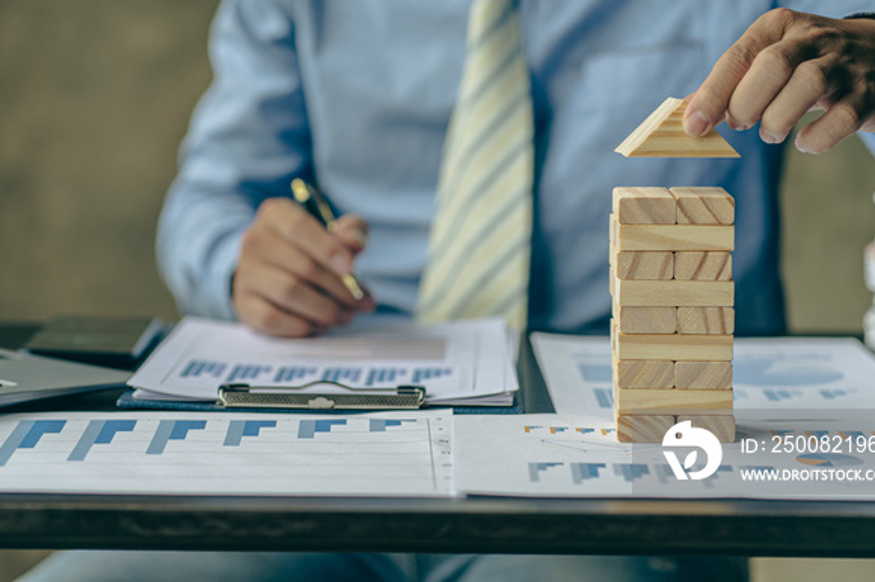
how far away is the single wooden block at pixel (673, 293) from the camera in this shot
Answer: Depth: 663mm.
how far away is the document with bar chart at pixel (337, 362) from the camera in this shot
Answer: Depth: 814mm.
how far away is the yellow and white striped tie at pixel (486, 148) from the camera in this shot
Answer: Depth: 982mm.
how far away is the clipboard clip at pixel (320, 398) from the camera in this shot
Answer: Depth: 727mm.
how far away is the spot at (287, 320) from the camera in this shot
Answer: Depth: 874mm.
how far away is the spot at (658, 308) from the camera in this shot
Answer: Depth: 664mm.
